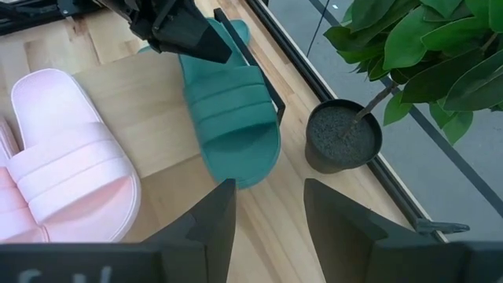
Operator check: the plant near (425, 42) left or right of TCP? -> Right.
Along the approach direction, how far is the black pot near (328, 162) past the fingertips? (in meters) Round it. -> About 0.27 m.
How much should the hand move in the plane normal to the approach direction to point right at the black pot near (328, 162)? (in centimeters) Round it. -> Right 12 cm; down 11 cm.
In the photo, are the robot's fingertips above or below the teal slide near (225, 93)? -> Below.
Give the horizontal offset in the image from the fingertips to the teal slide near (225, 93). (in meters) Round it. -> Left 0.04 m.
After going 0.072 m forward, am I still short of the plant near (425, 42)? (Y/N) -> N.
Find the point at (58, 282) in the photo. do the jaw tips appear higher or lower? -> Higher.
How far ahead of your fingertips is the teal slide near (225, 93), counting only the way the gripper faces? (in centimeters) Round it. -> About 20 cm.
